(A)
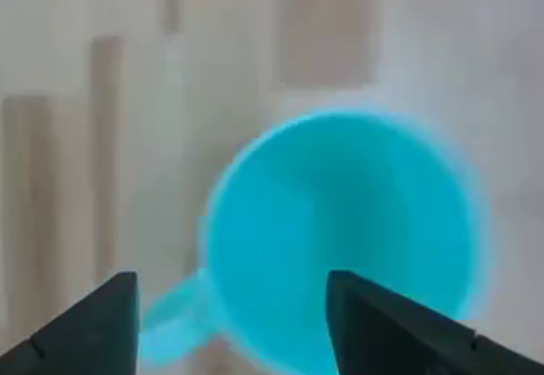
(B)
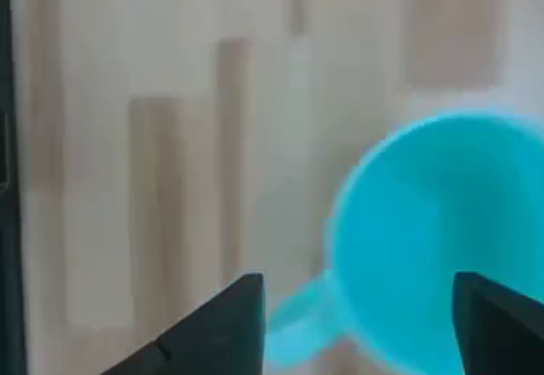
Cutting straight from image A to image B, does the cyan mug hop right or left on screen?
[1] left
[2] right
2
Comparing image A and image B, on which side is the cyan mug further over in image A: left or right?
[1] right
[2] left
2
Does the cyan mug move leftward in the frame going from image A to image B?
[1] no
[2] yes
1
